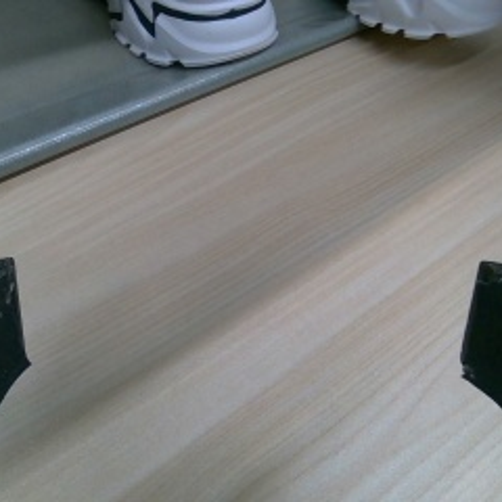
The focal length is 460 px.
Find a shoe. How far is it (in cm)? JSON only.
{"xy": [187, 32], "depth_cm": 22.1}
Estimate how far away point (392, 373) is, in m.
0.162
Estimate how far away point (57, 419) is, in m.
0.143
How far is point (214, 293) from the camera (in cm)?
17.3
